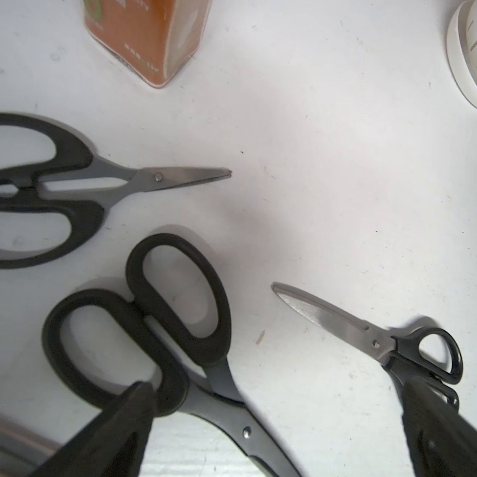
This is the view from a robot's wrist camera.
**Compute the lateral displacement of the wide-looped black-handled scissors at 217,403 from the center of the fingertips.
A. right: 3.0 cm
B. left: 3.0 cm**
B.

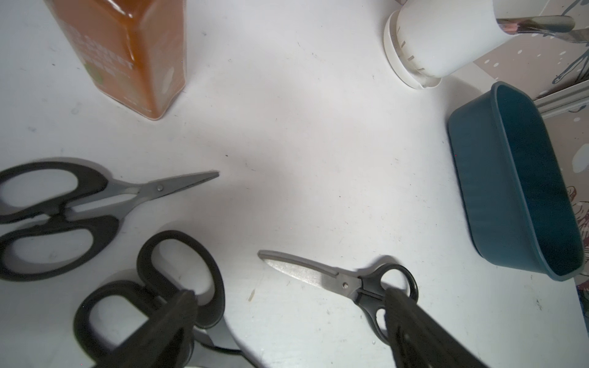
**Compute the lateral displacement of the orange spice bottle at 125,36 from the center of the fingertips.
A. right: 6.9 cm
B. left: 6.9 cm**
B.

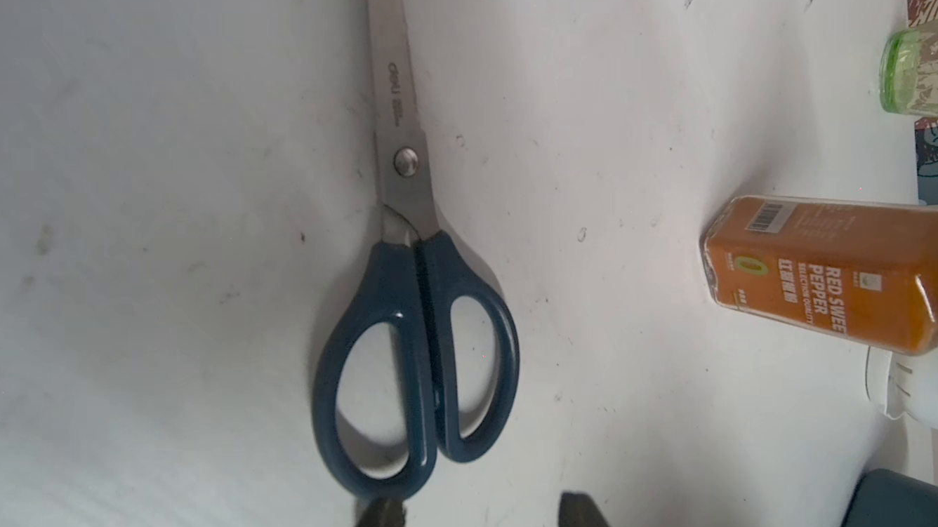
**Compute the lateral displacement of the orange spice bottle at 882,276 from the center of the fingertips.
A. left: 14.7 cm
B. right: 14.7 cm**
B.

